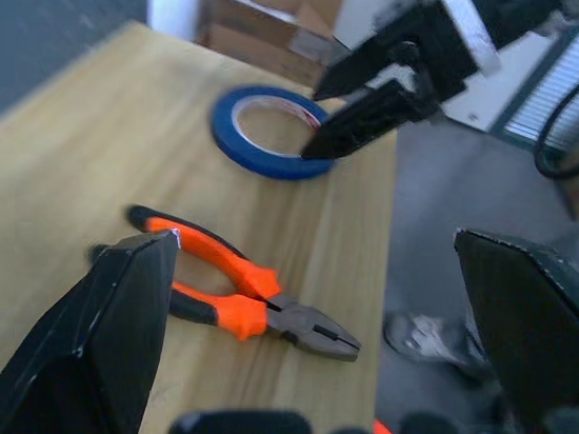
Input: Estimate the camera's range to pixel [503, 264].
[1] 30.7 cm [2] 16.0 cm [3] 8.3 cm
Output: [3]
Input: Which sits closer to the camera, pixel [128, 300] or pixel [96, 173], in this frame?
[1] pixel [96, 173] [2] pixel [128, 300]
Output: [2]
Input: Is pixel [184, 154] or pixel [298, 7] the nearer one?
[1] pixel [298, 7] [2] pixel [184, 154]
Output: [2]
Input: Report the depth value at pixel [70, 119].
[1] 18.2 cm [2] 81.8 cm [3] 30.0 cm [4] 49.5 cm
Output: [3]
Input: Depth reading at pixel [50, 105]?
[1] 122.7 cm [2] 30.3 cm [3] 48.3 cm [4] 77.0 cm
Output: [2]
